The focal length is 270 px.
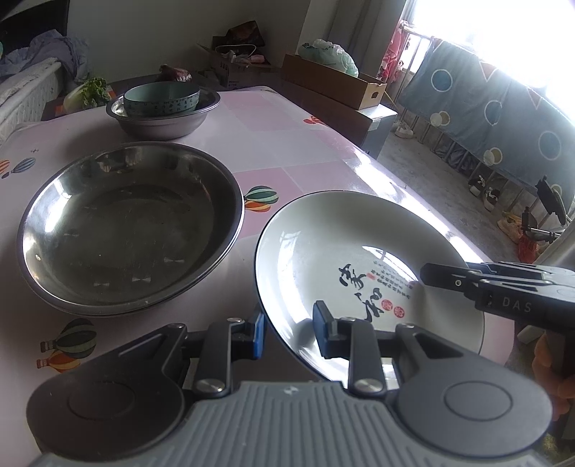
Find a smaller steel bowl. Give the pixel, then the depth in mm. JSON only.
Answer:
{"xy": [165, 122], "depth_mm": 279}

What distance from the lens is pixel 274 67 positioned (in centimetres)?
138.6

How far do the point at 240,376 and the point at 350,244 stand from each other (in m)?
0.13

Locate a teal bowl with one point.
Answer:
[162, 99]

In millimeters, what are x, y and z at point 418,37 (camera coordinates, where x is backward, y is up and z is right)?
(-1741, 1970, 1210)

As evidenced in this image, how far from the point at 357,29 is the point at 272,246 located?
5.324 feet

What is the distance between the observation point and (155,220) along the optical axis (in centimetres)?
21.4

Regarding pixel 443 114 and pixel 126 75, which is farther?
pixel 443 114

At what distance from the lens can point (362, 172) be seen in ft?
1.19

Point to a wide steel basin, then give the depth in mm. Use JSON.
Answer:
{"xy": [126, 226], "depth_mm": 201}

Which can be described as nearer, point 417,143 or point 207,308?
point 207,308

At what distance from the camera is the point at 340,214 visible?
22.0 centimetres

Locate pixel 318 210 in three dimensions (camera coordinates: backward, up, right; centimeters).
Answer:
(-21.3, 2.8, 2.3)

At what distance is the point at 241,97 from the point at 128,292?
46.3cm

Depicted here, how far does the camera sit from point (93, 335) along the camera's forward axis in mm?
137

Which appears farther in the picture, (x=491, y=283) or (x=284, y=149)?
(x=284, y=149)

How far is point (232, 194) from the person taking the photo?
0.21 metres

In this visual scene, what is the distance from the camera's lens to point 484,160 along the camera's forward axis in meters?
1.67

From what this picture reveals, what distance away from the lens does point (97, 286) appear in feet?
0.52

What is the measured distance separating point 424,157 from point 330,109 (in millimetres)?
1386
